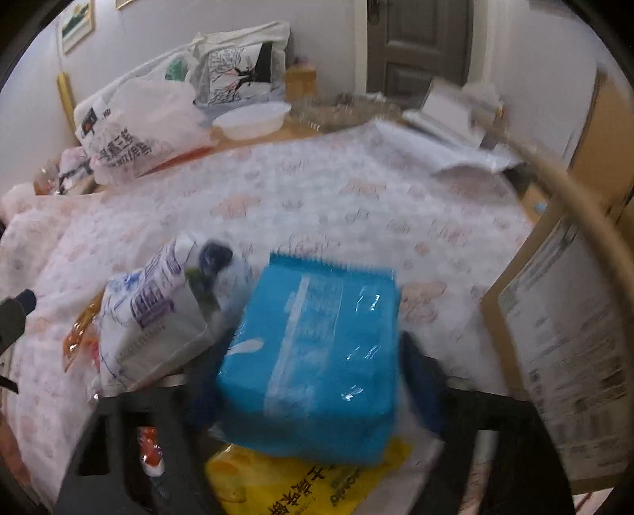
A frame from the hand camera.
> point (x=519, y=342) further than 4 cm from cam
Yes.
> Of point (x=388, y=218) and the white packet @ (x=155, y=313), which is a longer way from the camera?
Point (x=388, y=218) sits farther back.
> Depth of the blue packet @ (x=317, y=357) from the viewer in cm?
I'd say 9 cm.
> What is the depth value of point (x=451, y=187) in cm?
The depth is 25 cm.
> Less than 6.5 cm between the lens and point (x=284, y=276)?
No.
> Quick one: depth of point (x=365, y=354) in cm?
I'd estimate 9 cm.
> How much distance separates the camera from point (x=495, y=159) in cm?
Roughly 22 cm.
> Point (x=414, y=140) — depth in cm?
The depth is 25 cm.
